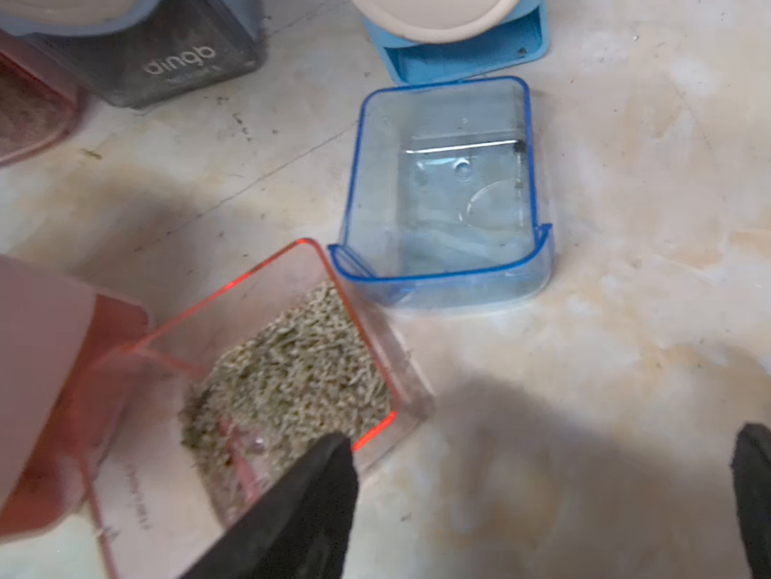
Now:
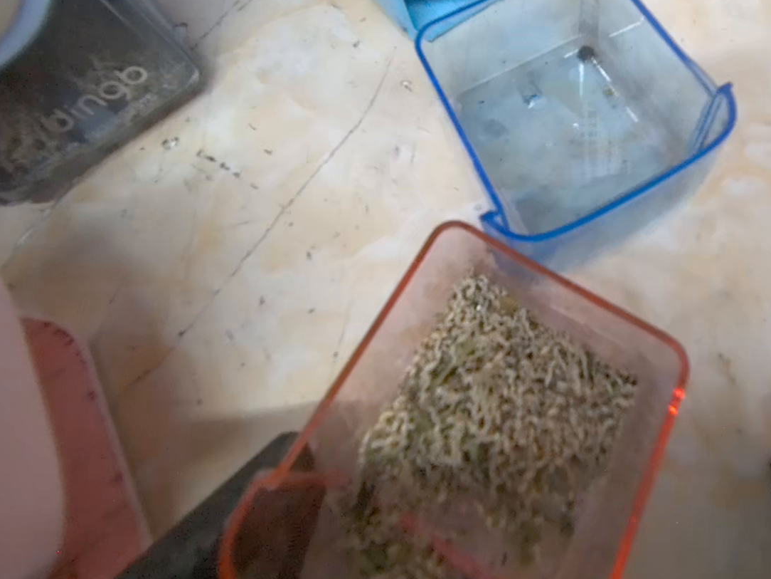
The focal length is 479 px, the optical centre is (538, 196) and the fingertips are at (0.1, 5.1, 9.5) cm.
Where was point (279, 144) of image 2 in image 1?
[284, 129]
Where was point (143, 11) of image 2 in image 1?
[224, 13]
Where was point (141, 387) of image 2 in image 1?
[133, 256]
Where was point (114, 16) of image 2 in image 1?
[200, 14]
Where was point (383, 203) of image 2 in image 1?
[324, 201]
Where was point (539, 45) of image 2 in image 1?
[486, 125]
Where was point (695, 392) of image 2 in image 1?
[454, 447]
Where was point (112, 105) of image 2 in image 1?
[189, 66]
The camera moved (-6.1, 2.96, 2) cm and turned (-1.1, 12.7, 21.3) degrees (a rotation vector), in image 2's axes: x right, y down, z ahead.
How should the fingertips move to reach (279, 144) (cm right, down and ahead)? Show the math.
Same point in image 1: (284, 129)
Lens distortion: small
With the camera's turn undone = (284, 129) rotated by (1.1, -12.7, -21.3) degrees = (118, 243)
Disparity in x = 118 - 279 = -161 px
Pixels from centre = 118 - 538 = -420 px
Depth = (focal length * move right - pixels from centre * move ahead) / disparity = (479 * (-6.1) - (-420) * 2) / (-161) = (-2921.9 - (-840)) / (-161) = -2081.9 / (-161) = 12.9 cm
Right of the camera = (x - centre x) * depth / focal length = (279 - 538) * 12.9 / 479 = -7.0 cm
Down from the camera = (y - centre y) * depth / focal length = (144 - 196) * 12.9 / 479 = -1.4 cm
From the fingertips = (right, down, depth) - fingertips = (-7.0, -1.4, 12.9) - (0.1, 5.1, 9.5) = (-7.1, -6.5, 3.4) cm
Between the fingers? no
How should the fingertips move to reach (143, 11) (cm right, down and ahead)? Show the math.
Same point in image 1: (224, 13)
Lens distortion: small
With the camera's turn undone = (224, 13) rotated by (1.1, -12.7, -21.3) degrees = (-21, 139)
Disparity in x = -21 - 143 = -164 px
Pixels from centre = -21 - 538 = -559 px
Depth = (focal length * move right - pixels from centre * move ahead) / disparity = (479 * (-6.1) - (-559) * 2) / (-164) = (-2921.9 - (-1118)) / (-164) = -1803.9 / (-164) = 11.0 cm
Right of the camera ~ -9.1 cm
Down from the camera ~ -4.0 cm
From the fingertips = (right, down, depth) - fingertips = (-9.1, -4.0, 11.0) - (0.1, 5.1, 9.5) = (-9.2, -9.1, 1.5) cm
Between the fingers? no
